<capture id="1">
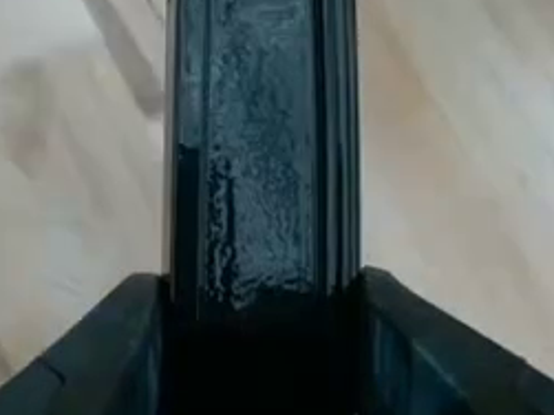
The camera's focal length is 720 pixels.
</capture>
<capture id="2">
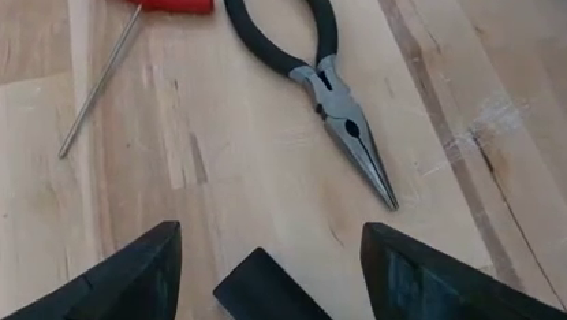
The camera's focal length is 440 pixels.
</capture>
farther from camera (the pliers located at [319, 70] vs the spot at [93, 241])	pliers located at [319, 70]
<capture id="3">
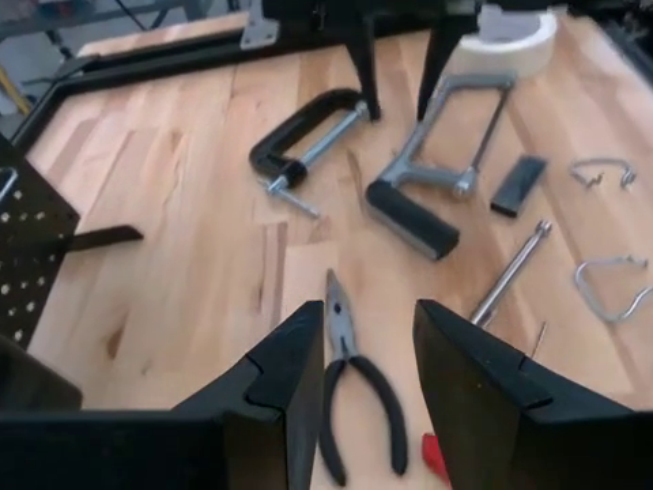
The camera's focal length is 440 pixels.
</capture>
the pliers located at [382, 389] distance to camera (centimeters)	28
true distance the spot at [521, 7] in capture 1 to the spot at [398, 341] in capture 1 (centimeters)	20
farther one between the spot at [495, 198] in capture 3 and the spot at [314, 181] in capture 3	spot at [314, 181] in capture 3
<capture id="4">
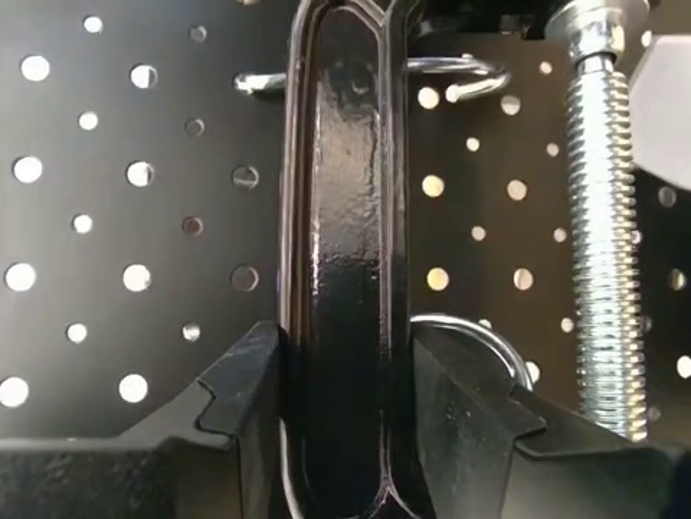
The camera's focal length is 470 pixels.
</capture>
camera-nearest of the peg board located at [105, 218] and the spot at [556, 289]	peg board located at [105, 218]
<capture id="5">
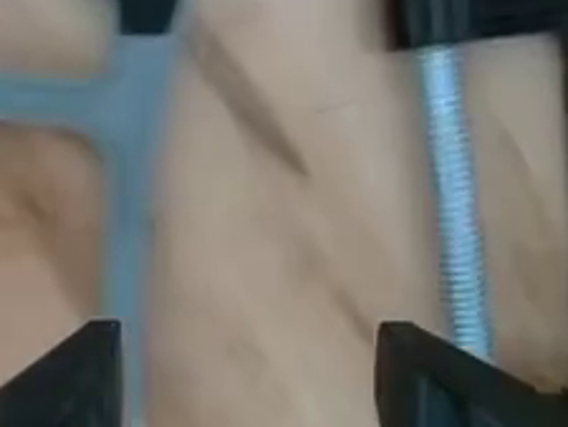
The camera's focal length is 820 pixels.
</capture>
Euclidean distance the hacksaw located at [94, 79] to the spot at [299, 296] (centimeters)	9
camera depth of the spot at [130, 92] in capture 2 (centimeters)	23
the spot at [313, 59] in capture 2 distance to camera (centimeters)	24
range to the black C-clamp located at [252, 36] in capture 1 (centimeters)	10
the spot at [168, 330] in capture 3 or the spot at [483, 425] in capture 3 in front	spot at [483, 425] in capture 3
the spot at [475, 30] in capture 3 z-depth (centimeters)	29
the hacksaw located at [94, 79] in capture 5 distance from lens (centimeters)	21
